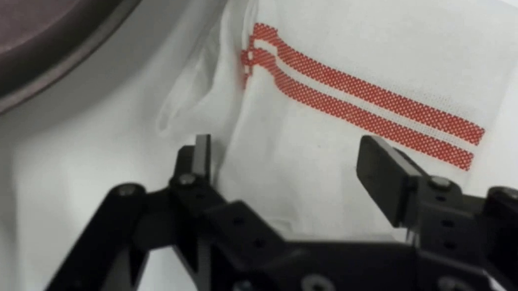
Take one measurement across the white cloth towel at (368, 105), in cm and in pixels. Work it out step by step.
True size ≈ 16.9 cm
Opposite edges: (211, 32), (474, 154)
Apparent size = √((474 - 211)² + (154 - 32)²) = 290 px
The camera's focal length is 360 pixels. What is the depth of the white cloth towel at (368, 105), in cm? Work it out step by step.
Distance = focal length · true size / apparent size = 360 · 16.9 / 290 = 21.0 cm
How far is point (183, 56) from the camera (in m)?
0.211
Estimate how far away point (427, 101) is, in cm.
20.8
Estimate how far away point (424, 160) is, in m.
0.209
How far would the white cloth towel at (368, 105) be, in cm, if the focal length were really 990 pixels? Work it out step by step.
Distance = focal length · true size / apparent size = 990 · 16.9 / 290 = 57.7 cm
